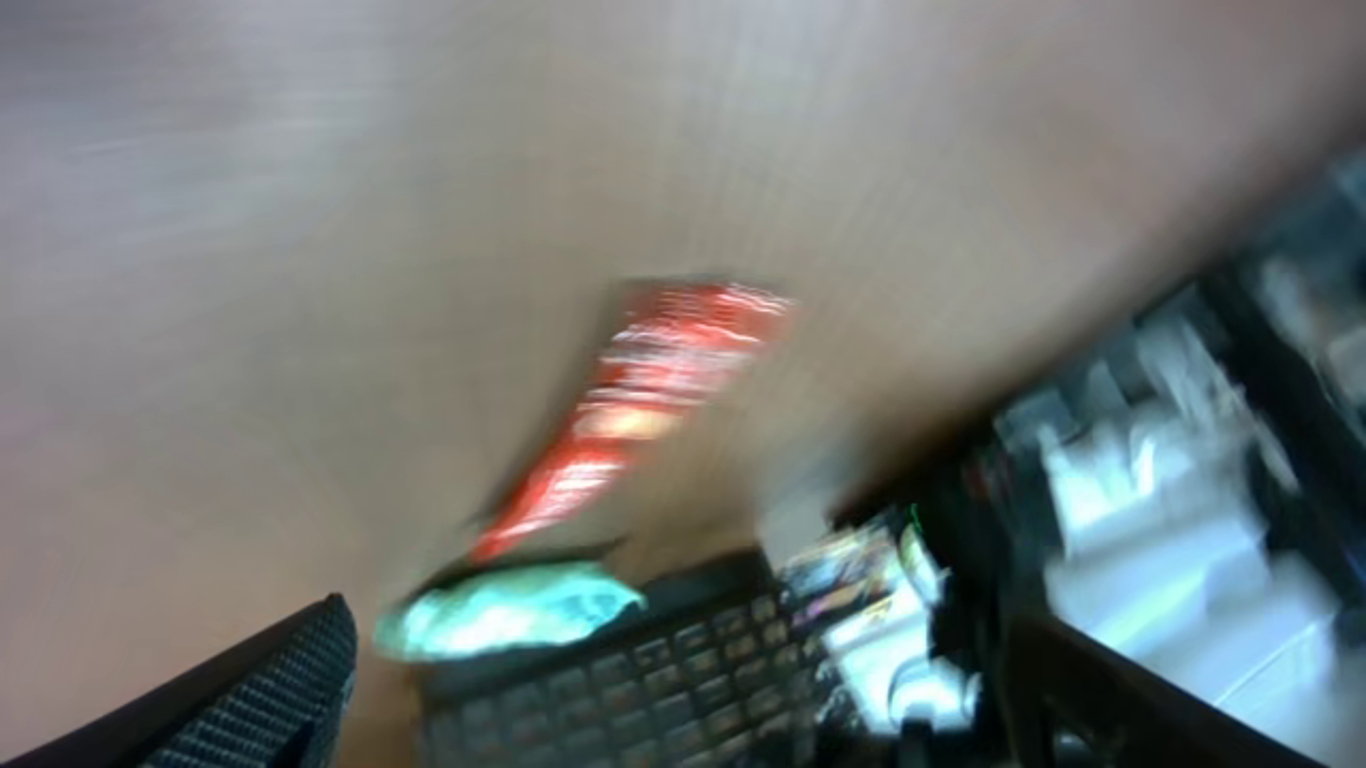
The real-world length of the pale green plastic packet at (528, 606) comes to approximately 13.4 cm.
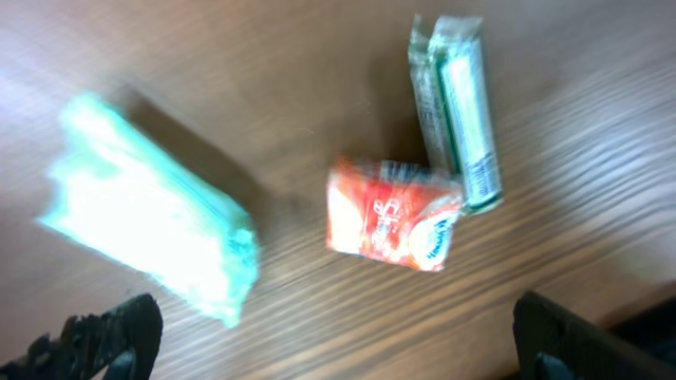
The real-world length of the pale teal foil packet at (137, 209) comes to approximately 12.4 cm.
